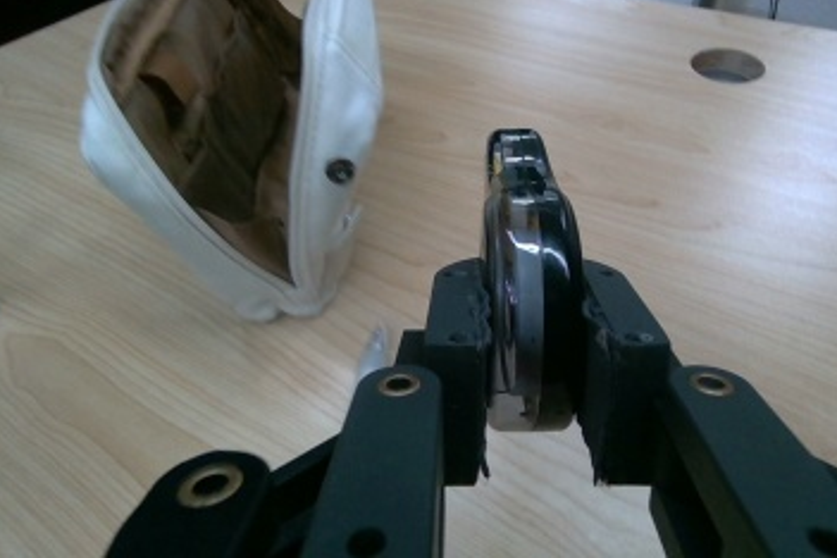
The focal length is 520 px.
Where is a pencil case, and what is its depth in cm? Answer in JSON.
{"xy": [232, 103], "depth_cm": 26.9}
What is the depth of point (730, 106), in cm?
32.9
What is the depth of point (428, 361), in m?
0.075
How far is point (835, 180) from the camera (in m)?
0.279
